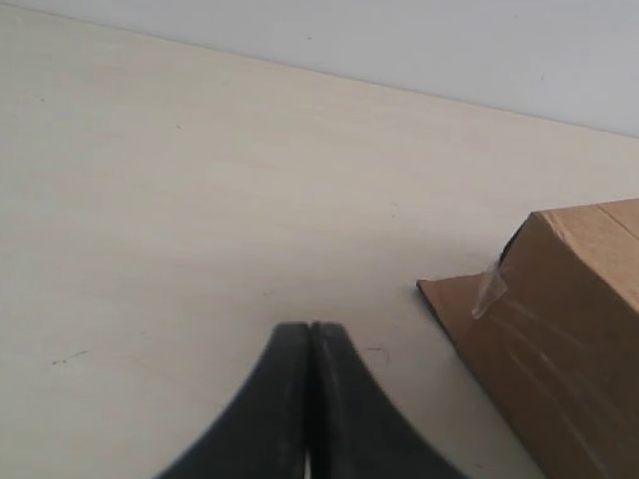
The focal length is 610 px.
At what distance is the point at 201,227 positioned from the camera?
42.6 cm

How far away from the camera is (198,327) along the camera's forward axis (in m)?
0.35

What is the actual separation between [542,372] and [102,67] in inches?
18.89

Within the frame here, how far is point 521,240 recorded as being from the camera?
322 millimetres

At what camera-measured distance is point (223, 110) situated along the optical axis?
566 mm

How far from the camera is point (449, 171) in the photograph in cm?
55.6

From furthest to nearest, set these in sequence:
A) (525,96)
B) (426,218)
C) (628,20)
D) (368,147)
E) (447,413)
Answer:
(525,96), (628,20), (368,147), (426,218), (447,413)

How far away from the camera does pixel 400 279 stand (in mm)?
423

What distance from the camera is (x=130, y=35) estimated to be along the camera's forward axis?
658mm

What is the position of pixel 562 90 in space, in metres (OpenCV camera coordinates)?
(0.265, -0.164, 0.672)

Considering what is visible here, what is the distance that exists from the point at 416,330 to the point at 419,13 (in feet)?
1.24

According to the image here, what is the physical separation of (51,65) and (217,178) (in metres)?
0.23

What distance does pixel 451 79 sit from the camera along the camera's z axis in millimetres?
672

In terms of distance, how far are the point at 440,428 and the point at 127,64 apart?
0.46 metres

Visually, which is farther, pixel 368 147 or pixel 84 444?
pixel 368 147

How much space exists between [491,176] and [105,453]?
1.333 feet

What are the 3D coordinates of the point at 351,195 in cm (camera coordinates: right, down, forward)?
(2.6, -3.5, 49.3)

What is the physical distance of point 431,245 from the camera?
1.511 feet

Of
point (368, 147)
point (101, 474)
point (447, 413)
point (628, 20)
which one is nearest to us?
point (101, 474)

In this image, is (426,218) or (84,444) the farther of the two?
(426,218)

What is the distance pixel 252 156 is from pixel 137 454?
11.04 inches

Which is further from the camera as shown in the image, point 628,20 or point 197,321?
point 628,20

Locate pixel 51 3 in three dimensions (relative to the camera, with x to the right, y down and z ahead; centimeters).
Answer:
(-29.1, -25.7, 65.4)
